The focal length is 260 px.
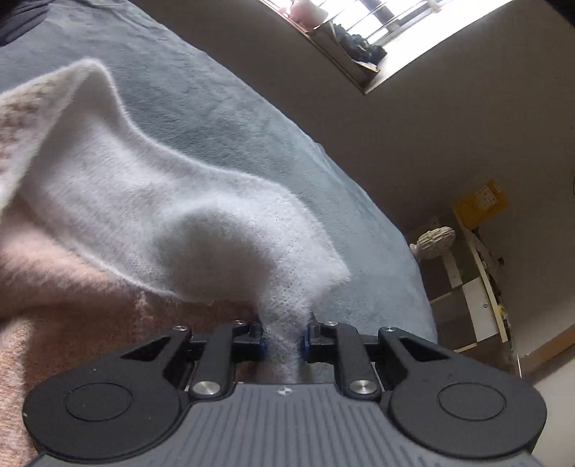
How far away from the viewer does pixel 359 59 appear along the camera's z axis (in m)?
1.032

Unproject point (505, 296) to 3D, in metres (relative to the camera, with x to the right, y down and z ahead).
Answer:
(1.193, 0.274, 1.076)

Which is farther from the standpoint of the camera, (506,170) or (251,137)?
(506,170)

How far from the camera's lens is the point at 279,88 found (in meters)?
1.011

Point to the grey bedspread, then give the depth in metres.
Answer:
[223, 119], 0.333 metres

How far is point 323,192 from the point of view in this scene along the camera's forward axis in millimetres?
434

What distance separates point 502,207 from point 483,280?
420 millimetres

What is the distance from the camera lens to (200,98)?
1.055 ft

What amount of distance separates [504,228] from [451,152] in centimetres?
65.4

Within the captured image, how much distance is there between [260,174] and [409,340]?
0.935 feet

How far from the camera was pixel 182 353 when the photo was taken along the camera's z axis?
77 millimetres

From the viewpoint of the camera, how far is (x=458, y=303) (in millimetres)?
961

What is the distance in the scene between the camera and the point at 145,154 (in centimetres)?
17.7

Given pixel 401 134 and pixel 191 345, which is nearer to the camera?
pixel 191 345

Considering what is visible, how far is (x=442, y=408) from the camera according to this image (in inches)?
1.89

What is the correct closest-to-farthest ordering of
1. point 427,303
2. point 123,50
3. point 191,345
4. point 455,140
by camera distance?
point 191,345 < point 123,50 < point 427,303 < point 455,140

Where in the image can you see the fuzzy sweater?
(161, 200)

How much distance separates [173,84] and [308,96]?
0.886 meters

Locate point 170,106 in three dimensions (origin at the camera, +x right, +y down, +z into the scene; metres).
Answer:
(-0.137, -0.167, 0.270)
